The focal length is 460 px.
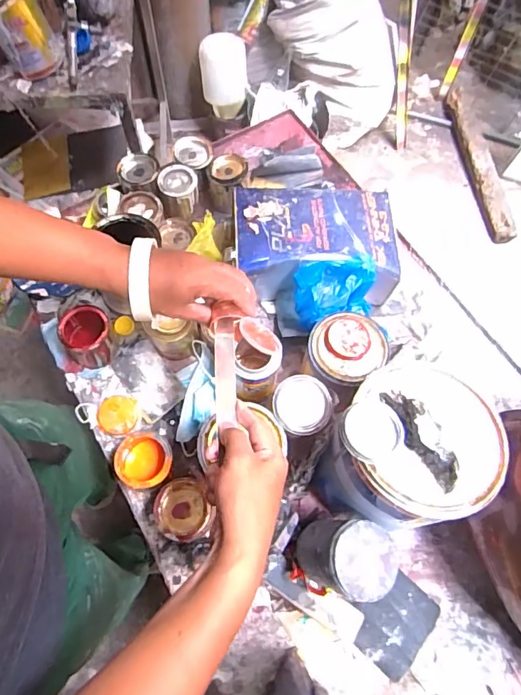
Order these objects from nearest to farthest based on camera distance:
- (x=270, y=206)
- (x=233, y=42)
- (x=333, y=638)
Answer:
(x=333, y=638) → (x=270, y=206) → (x=233, y=42)

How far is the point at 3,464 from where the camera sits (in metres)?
0.363

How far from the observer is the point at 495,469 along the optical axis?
1.585 feet

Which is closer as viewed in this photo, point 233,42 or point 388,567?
point 388,567

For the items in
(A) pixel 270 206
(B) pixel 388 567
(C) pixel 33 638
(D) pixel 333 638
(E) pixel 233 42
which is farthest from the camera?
(E) pixel 233 42

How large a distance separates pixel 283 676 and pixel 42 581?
1.124ft

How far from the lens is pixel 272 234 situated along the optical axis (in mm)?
685

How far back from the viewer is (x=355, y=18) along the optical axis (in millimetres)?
1492

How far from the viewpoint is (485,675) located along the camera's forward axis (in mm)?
604

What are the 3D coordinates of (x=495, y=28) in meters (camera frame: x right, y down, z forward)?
(0.980, -1.335, 1.926)

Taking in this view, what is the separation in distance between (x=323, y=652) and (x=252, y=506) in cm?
34.0

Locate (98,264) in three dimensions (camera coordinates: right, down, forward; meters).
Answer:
(-0.155, -0.079, 0.432)

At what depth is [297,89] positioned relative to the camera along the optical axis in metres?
1.532

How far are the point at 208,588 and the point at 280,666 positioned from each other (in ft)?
1.051

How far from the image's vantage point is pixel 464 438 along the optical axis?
19.56 inches

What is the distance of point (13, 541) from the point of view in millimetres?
338

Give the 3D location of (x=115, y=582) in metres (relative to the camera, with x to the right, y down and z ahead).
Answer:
(-0.193, 0.310, 0.621)

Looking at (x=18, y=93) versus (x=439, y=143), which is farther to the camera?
(x=439, y=143)

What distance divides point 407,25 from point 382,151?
1.411ft

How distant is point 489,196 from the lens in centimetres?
171.4

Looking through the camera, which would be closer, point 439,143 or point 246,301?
point 246,301

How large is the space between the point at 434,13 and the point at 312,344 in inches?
80.35

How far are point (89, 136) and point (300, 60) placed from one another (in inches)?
30.39
